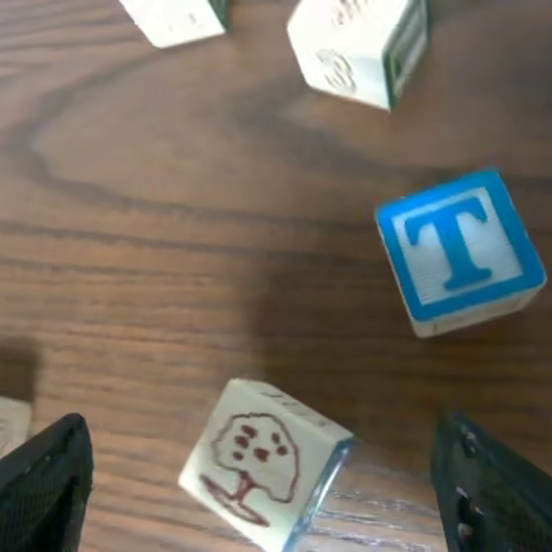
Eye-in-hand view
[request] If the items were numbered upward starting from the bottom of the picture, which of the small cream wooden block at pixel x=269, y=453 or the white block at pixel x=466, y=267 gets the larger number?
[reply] the white block
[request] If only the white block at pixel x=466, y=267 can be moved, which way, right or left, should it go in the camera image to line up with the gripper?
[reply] left
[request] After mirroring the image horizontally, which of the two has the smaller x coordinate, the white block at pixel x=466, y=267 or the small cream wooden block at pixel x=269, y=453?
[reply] the white block
